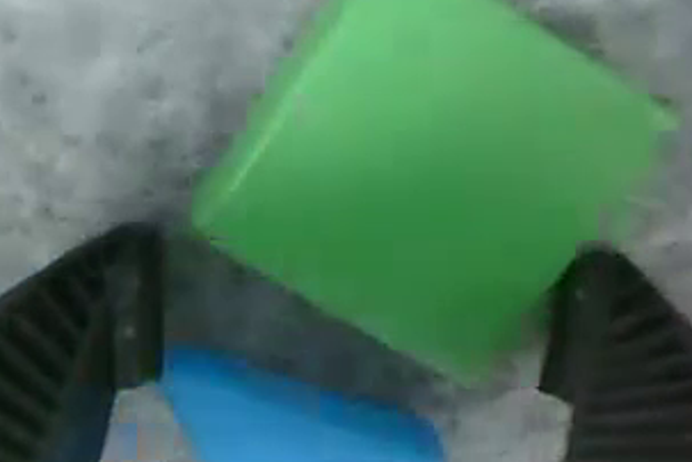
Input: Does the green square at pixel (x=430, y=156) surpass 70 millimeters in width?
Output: No.
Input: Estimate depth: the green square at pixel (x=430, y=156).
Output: Around 10.4 centimeters.
